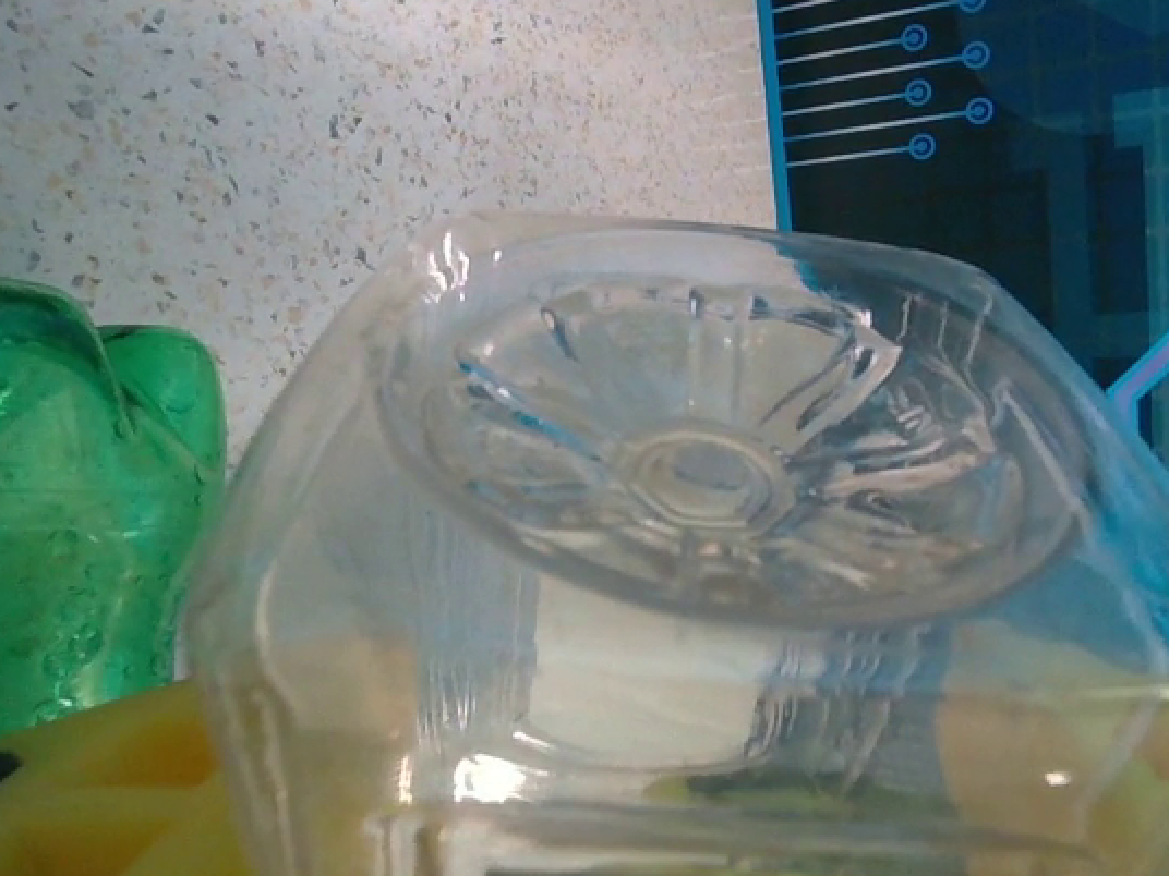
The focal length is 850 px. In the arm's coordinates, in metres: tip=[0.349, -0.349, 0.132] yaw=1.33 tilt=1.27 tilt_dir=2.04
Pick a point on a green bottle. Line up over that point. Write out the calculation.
Green bottle: pixel (90, 423)
Going straight down, the gripper lands at: (9, 622)
Error right in the picture: about -0.026 m, after correcting for the viewing angle (in raw pixels, the point is right of the landing spot)
Error up in the picture: about 0.027 m
Picture right, in the arm's axes = (cos(yaw), sin(yaw)) = (cos(1.33), sin(1.33)) = (0.238, 0.971)
Picture up, in the arm's axes = (-sin(yaw), cos(yaw)) = (-0.971, 0.238)
Move = error right * picture right + error up * picture up = -0.026 * (0.238, 0.971) + 0.027 * (-0.971, 0.238) = (-0.032, -0.019) m
New position = tip + move = (0.349, -0.349) + (-0.032, -0.019) = (0.317, -0.368) m
Distance to move = sqrt((-0.032)^2 + (-0.019)^2) = 0.037 m
Lined up already (within 0.02 m)? 0.037 >= 0.02, so no
